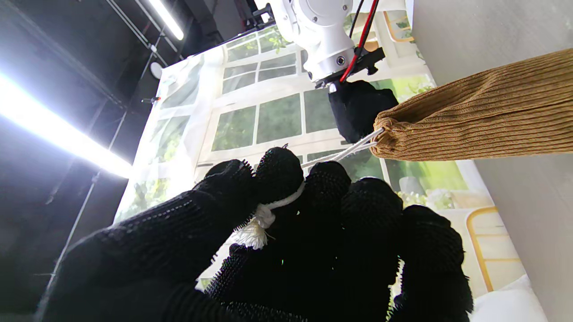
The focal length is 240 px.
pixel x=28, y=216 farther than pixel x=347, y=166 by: 3.9 feet
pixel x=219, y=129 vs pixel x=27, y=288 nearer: pixel x=219, y=129
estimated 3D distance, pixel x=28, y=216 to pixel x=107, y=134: 3.1 feet
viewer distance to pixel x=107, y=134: 7.9 feet
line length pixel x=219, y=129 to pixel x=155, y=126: 1.1 feet
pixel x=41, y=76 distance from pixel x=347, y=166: 8.8 feet
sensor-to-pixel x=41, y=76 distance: 6.6 feet
